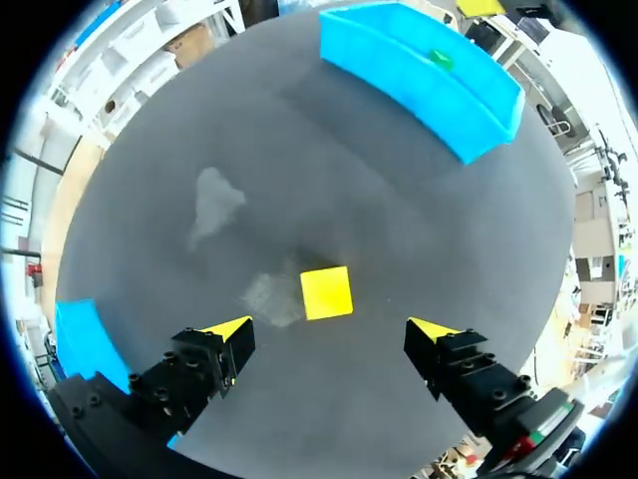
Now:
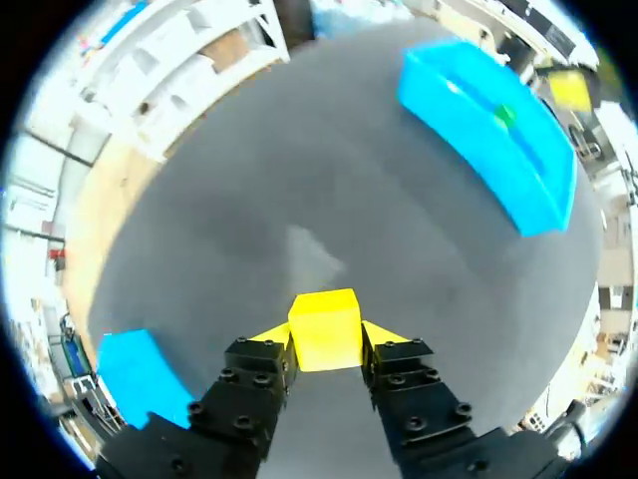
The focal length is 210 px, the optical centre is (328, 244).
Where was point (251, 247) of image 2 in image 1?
[172, 196]
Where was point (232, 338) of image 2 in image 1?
[155, 292]
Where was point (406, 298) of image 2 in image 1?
[321, 232]
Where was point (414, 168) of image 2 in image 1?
[329, 106]
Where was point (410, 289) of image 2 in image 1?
[325, 222]
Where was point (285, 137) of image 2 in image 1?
[212, 98]
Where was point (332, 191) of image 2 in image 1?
[245, 134]
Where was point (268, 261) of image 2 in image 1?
[184, 206]
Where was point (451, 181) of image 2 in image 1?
[372, 116]
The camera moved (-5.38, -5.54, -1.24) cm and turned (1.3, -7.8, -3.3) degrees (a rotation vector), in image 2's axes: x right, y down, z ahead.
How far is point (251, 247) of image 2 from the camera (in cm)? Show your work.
In image 1: (172, 196)
Lens distortion: too large to triangulate
Depth ≈ 19.4 cm
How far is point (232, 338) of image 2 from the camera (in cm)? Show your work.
In image 1: (155, 292)
Lens distortion: too large to triangulate
Depth ≈ 18.6 cm
